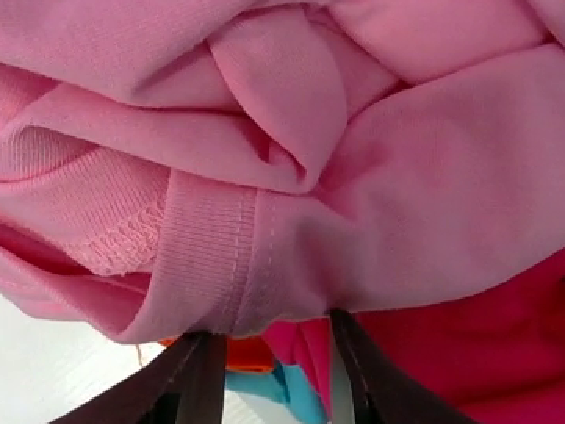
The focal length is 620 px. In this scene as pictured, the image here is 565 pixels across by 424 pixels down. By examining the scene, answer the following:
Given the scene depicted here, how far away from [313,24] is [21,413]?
361 millimetres

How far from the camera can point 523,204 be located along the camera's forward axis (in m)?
0.135

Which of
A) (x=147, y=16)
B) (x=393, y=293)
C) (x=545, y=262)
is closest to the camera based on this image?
(x=147, y=16)

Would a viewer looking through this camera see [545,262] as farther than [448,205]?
Yes

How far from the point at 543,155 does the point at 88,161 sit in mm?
95

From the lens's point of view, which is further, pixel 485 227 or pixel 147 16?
pixel 485 227

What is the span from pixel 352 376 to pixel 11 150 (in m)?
0.072

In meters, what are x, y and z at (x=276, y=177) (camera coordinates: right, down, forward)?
(-0.001, -0.006, 0.117)

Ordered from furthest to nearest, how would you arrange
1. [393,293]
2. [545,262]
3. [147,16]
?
[545,262], [393,293], [147,16]

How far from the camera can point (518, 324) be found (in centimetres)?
15.5

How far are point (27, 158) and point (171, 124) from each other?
2.7 cm

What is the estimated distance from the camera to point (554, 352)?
0.154 metres

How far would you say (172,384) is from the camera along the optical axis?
0.097 metres

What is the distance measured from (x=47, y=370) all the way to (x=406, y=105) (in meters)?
0.332

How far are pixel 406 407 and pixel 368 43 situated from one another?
0.080m

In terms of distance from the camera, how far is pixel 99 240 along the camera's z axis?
11.9cm

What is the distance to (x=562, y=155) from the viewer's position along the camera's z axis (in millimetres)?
135

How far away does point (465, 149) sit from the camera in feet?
0.440

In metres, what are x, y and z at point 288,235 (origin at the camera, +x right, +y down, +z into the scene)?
(0.001, 0.005, 0.117)

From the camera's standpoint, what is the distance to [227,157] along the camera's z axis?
11.5cm

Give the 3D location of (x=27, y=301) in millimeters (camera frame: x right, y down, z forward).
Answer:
(-62, 22, 151)

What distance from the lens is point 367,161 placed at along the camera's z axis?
0.433 feet

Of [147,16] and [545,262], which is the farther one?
[545,262]
